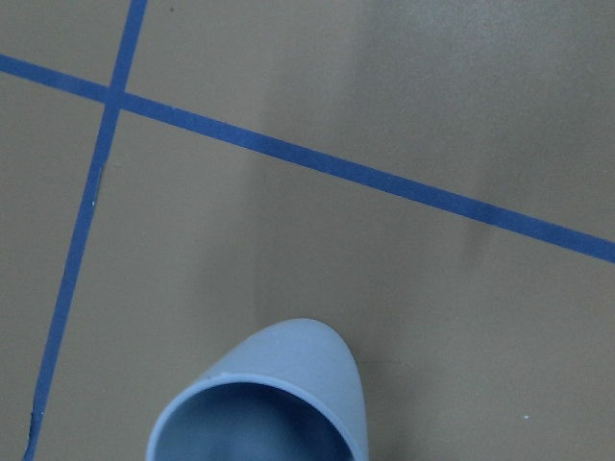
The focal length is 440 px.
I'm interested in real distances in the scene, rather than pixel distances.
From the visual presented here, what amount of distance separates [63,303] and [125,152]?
104 millimetres

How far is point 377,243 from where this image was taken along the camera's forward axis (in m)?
0.243

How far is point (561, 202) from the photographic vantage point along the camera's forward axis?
0.226m

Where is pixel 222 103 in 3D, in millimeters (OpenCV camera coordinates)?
(-48, -71, 249)

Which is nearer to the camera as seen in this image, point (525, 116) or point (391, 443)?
point (525, 116)

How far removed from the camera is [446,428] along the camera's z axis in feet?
0.813

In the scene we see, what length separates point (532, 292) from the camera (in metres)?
0.233

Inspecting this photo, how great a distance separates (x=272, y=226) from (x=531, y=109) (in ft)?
0.487

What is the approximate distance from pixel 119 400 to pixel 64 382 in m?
0.039

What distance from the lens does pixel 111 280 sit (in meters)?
0.271

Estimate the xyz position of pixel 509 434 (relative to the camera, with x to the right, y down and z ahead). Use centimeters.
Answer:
(11.1, 11.3, 24.3)

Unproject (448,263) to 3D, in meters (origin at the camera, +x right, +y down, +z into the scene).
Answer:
(0.076, 0.019, 0.238)

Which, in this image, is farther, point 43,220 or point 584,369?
point 43,220

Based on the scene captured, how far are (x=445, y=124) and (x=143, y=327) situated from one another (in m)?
0.211

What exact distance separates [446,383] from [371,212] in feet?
0.340

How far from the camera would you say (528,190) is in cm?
22.8

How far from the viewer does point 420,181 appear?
0.775 ft

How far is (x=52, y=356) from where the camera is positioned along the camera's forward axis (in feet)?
0.927

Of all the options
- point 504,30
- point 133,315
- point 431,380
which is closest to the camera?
point 504,30

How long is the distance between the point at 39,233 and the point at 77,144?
2.43 inches

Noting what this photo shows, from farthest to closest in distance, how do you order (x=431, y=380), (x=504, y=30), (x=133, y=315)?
(x=133, y=315)
(x=431, y=380)
(x=504, y=30)

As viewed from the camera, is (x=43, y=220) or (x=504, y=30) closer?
(x=504, y=30)

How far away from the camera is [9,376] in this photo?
29.0 centimetres
